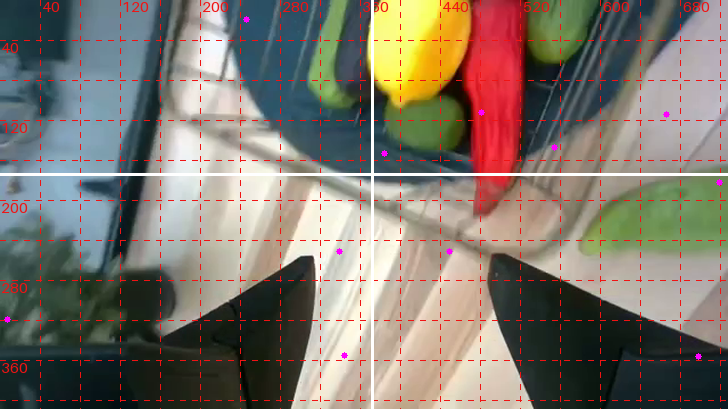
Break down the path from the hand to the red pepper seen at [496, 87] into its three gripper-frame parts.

right 61 mm, up 49 mm, forward 119 mm

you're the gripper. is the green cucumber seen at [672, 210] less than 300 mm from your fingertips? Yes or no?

yes

